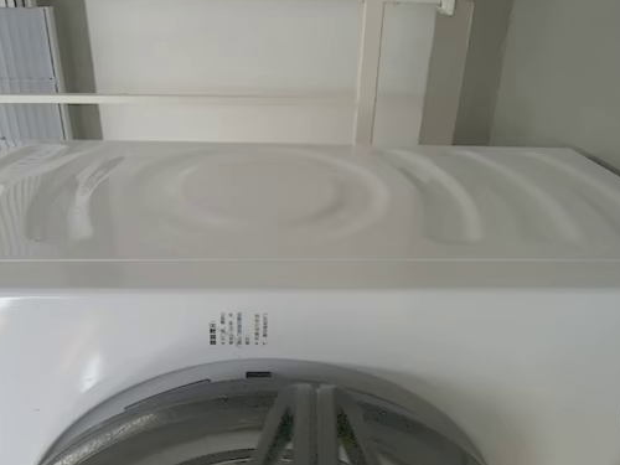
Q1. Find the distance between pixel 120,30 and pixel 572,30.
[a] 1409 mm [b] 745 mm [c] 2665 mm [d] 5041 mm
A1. b

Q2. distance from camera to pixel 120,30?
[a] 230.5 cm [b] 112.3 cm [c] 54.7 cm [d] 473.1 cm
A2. b

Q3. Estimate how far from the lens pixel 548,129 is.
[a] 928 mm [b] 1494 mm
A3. a

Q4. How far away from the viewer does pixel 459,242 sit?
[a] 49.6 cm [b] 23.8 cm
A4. a

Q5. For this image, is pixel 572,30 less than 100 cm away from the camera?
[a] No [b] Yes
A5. b

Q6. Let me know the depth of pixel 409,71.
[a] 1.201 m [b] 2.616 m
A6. a

